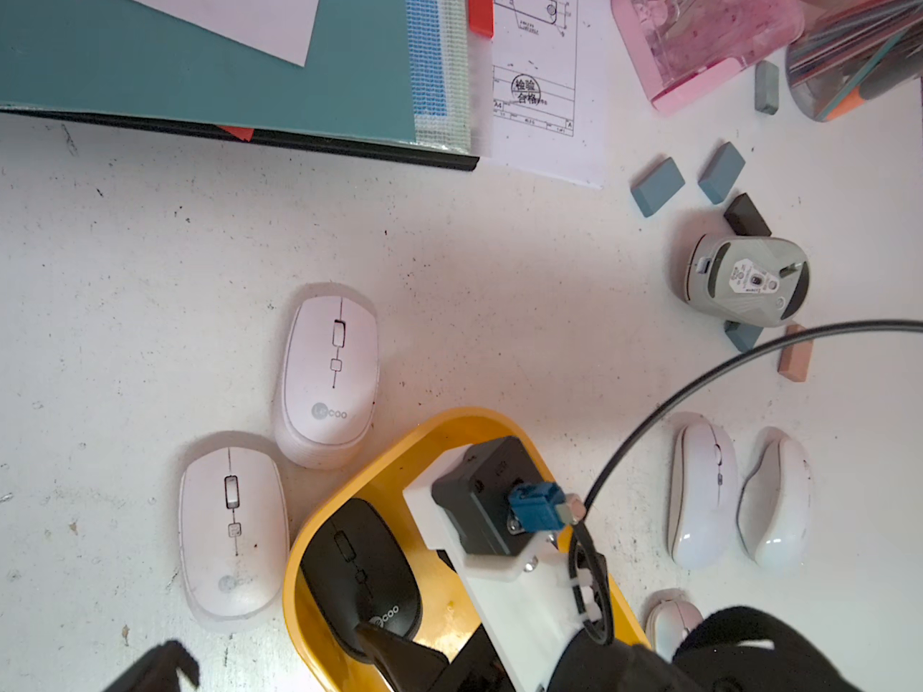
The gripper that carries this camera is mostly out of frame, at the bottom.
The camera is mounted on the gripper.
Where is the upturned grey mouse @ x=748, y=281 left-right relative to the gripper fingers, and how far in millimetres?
right: 273 millimetres

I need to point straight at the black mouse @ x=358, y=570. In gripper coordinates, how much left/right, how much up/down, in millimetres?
left: 23 millimetres; down: 125 millimetres

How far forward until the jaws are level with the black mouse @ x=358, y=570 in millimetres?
153 millimetres

